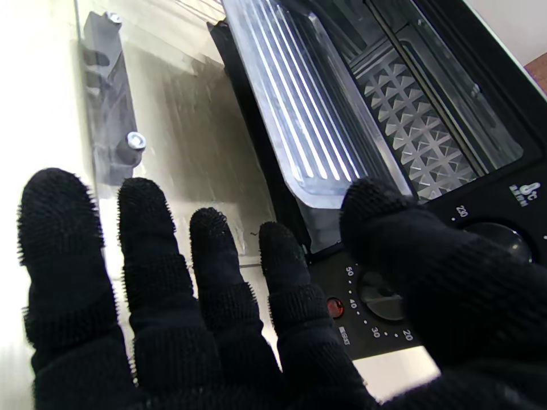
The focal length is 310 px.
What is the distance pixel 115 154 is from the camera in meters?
0.17

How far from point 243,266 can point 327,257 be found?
60 mm

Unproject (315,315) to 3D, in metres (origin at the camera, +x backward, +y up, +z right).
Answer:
(-0.105, -0.037, 0.014)

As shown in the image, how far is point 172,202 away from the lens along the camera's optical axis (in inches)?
7.95

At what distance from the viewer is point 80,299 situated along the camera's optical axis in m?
0.07

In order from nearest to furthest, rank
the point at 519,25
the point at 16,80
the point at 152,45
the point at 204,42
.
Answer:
the point at 16,80 < the point at 152,45 < the point at 204,42 < the point at 519,25

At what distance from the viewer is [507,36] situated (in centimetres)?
43.3

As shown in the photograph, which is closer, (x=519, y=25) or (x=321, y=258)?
(x=321, y=258)

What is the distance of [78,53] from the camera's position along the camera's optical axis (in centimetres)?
20.2

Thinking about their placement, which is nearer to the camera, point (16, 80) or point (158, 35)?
point (16, 80)

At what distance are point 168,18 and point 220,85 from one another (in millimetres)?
80

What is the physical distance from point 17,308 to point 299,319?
0.362 feet

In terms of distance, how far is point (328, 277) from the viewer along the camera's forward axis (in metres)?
0.22

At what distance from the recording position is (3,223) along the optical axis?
13.1 centimetres

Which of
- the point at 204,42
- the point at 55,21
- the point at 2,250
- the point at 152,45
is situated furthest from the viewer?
the point at 204,42

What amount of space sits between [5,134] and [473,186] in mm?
238

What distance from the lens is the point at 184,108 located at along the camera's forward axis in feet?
0.84

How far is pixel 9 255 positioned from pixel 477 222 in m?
0.22

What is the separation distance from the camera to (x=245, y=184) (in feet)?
0.89

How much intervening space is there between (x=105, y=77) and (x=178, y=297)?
0.526 feet

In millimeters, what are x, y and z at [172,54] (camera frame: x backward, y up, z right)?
(-280, 135, -91)

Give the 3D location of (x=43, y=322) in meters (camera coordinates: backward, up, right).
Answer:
(-0.064, -0.024, -0.047)

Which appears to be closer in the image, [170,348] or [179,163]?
[170,348]
